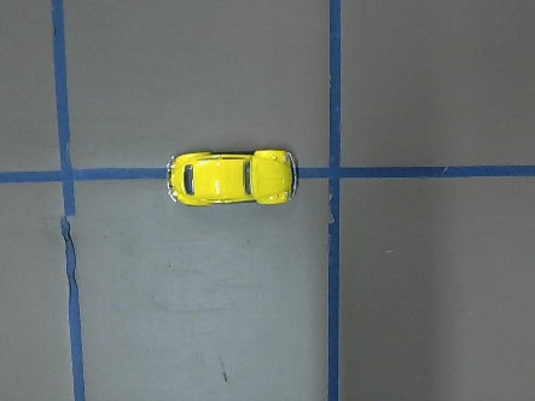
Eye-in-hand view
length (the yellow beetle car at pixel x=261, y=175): 11.3 centimeters
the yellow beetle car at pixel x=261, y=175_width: 4.2 centimeters
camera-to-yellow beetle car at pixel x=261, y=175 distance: 47.8 centimeters
